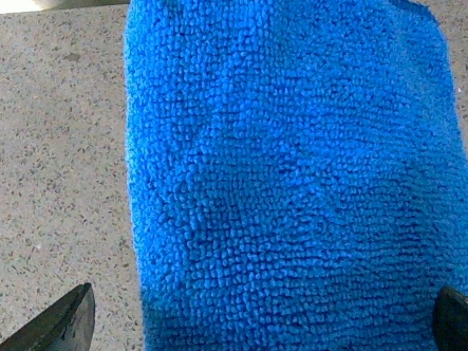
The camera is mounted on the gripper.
gripper-frame in-plane TCP move to the bright royal-blue microfibre towel at x=302, y=204 ... right by 1 centimeter, up by 2 centimeters
